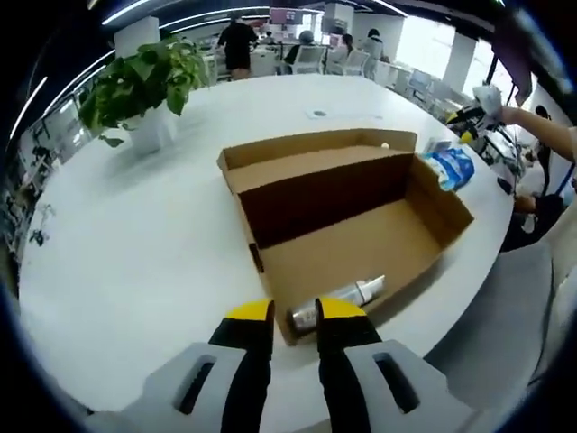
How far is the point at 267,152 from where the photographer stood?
334 mm

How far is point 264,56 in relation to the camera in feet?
6.933

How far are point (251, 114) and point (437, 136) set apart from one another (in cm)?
68.4

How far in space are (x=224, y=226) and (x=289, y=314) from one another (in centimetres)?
15.5

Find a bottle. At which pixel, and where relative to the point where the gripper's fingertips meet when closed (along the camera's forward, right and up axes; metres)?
(352, 295), offset (0.065, 0.064, -0.038)

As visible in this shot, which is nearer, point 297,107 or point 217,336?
point 217,336

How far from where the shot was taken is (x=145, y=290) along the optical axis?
0.195 metres

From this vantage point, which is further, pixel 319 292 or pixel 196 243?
pixel 196 243

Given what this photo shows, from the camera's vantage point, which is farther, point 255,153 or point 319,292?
point 255,153

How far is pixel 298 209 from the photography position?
0.248 metres

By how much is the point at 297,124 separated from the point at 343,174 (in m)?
0.300

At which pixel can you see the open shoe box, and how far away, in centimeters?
(347,225), 27.8 centimeters

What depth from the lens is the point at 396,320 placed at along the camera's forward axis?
0.195m

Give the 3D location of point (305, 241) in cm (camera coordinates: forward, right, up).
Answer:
(26.0, 1.3, -3.7)

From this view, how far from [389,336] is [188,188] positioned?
0.398m

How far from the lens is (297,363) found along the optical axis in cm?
16.6

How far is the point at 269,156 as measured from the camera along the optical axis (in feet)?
1.110

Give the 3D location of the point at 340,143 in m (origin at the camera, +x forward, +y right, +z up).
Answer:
(0.382, 0.096, 0.151)

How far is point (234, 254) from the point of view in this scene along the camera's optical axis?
0.242 metres
